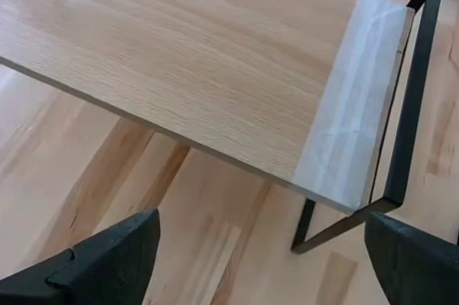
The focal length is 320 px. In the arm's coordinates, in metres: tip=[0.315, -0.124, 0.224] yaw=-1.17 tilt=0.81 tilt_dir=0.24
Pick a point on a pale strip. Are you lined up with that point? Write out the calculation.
Pale strip: at (350, 100)
Where the gripper would land, going straight down: (211, 290)
Offset right in the picture ≈ 0.081 m
Offset up in the picture ≈ 0.114 m
Picture right, in the arm's axes = (cos(yaw), sin(yaw)) = (cos(-1.17), sin(-1.17)) = (0.390, -0.921)
Picture up, in the arm's axes = (-sin(yaw), cos(yaw)) = (0.921, 0.390)
Move = offset right × picture right + offset up × picture up = 0.081 × (0.390, -0.921) + 0.114 × (0.921, 0.390) = (0.137, -0.030) m
Target = tip + move = (0.315, -0.124) + (0.137, -0.030) = (0.452, -0.154) m
Distance to move = √(0.137² + (-0.030)²) = 0.140 m
Lined up (within 0.02 m)? 0.140 ≥ 0.02, so no
